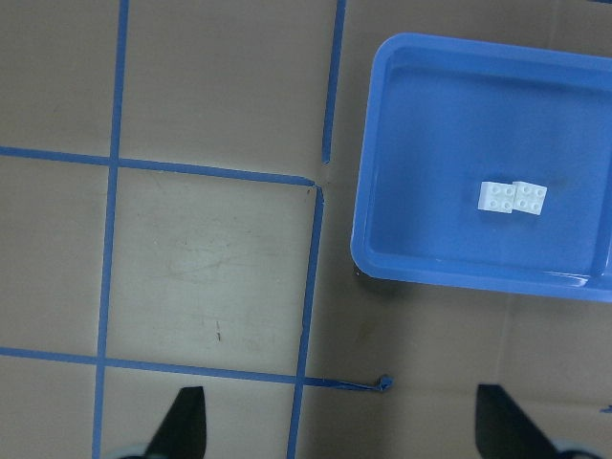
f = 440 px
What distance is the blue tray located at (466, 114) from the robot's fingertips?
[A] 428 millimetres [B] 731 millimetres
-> [A]
